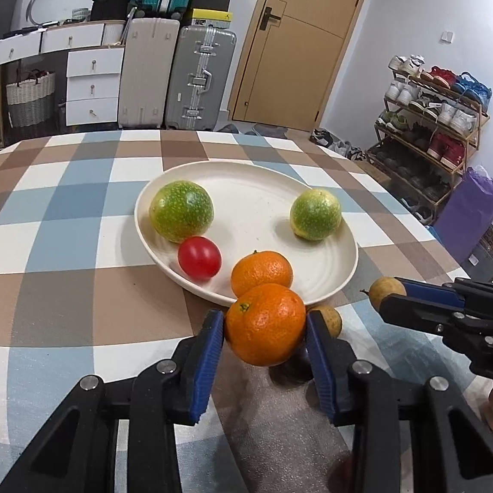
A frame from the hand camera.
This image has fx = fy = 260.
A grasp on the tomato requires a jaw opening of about 3.4 centimetres.
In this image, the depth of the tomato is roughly 19.8 centimetres.
